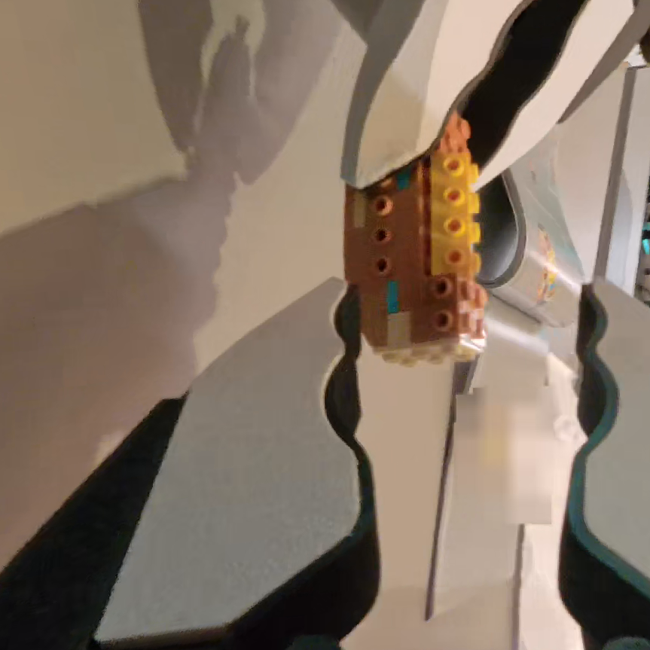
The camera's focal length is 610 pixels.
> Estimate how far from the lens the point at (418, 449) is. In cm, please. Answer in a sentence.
The camera is separated from the point at (418, 449) by 31.3 cm.
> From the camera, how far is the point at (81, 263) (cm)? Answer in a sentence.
The point at (81, 263) lies at roughly 17.8 cm from the camera.
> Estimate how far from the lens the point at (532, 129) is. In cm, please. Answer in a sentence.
The point at (532, 129) appears at a camera distance of 17.0 cm.
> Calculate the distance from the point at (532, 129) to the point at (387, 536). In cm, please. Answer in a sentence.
A string stretched from the point at (532, 129) to the point at (387, 536) would measure 20.4 cm.
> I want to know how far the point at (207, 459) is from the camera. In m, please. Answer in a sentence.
The distance between the lens and the point at (207, 459) is 0.087 m.
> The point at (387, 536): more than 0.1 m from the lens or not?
Yes.
